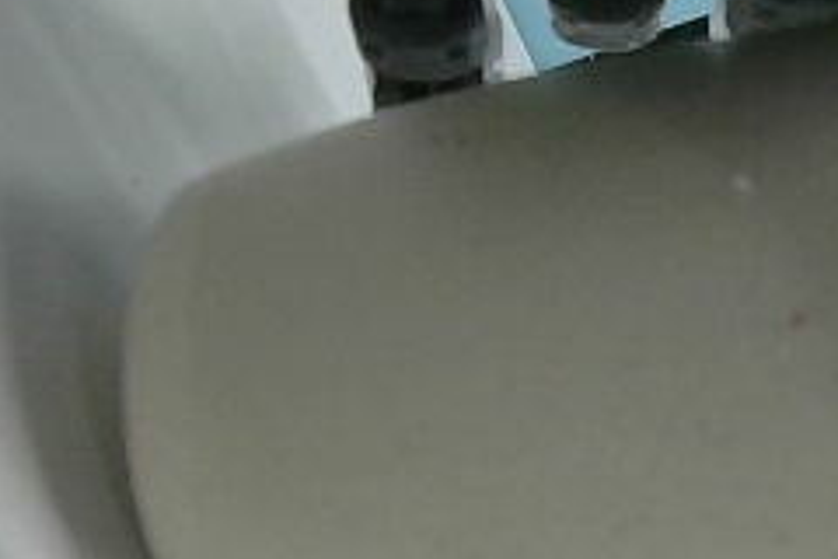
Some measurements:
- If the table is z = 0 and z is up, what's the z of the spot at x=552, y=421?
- Its height is 55 mm.
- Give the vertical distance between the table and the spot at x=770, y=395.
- It's 73 mm up.
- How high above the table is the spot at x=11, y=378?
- Its height is 0 mm.
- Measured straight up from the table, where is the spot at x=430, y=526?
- Its height is 39 mm.
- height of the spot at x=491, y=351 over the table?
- It's 51 mm up.
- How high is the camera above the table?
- It's 86 mm up.
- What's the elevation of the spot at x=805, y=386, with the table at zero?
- It's 76 mm up.
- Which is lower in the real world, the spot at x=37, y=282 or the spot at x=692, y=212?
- It's the spot at x=37, y=282.
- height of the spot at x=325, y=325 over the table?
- Its height is 36 mm.
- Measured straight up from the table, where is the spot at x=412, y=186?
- It's 48 mm up.
